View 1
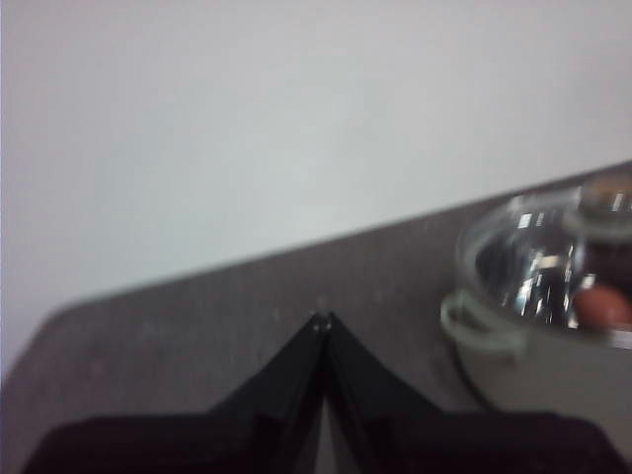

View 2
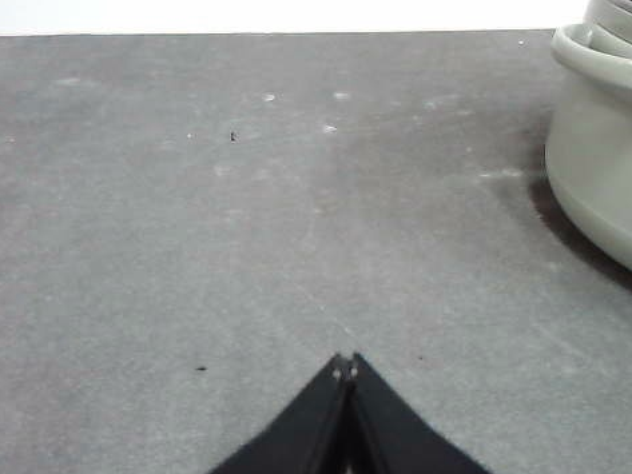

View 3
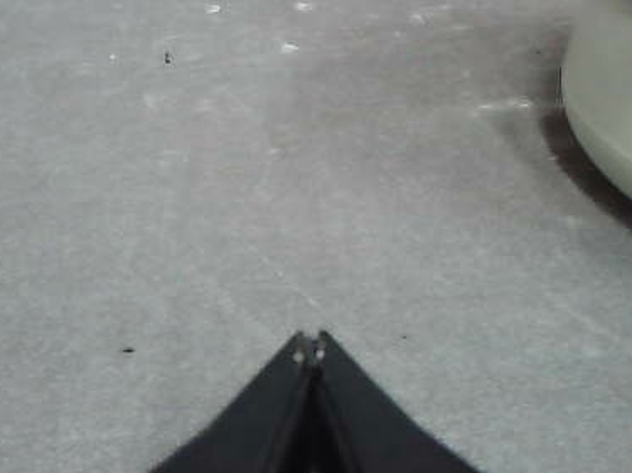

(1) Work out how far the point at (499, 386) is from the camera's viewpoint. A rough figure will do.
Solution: approximately 27 centimeters
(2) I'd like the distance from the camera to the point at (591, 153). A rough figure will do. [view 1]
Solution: approximately 89 centimeters
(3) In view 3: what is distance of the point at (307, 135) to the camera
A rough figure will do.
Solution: approximately 40 centimeters
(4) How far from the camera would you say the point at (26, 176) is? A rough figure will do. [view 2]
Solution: approximately 43 centimeters
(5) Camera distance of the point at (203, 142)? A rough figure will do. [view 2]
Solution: approximately 48 centimeters
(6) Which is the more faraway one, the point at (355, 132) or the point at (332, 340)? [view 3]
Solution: the point at (355, 132)
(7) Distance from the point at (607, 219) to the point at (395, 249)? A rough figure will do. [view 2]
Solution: approximately 11 centimeters
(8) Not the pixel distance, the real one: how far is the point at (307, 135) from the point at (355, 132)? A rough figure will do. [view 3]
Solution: approximately 3 centimeters
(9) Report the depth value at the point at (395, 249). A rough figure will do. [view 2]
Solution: approximately 35 centimeters
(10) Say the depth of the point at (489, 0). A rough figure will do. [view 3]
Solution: approximately 56 centimeters
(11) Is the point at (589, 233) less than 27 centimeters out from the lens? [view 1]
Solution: no
